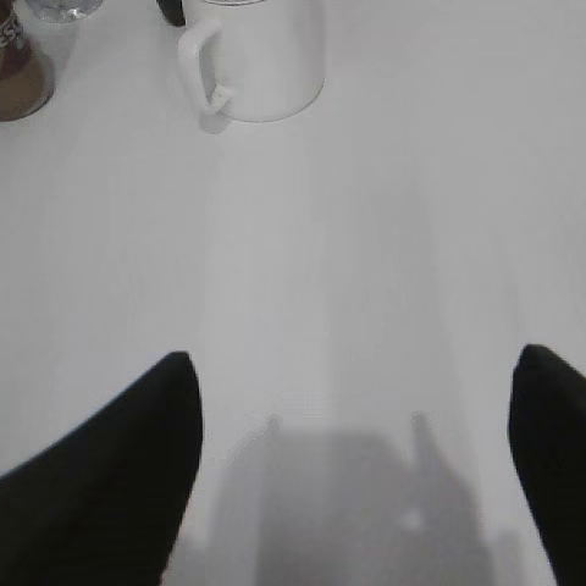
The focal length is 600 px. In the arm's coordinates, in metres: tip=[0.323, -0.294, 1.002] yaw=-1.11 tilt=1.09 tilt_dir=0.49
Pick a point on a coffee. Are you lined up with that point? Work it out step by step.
Coffee: at (12, 82)
Spot straight below the gripper: (379, 570)
Error right in the picture: about -0.219 m
Error up in the picture: about 0.280 m
Picture right, in the arm's axes = (cos(yaw), sin(yaw)) = (cos(-1.11), sin(-1.11)) = (0.445, -0.896)
Picture up, in the arm's axes = (-sin(yaw), cos(yaw)) = (0.896, 0.445)
Move = error right * picture right + error up * picture up = -0.219 * (0.445, -0.896) + 0.280 * (0.896, 0.445) = (0.153, 0.321) m
Target = tip + move = (0.323, -0.294) + (0.153, 0.321) = (0.476, 0.027) m
Length of the move = sqrt(0.153^2 + 0.321^2) = 0.356 m
Lined up (within 0.02 m)? 0.356 >= 0.02, so no
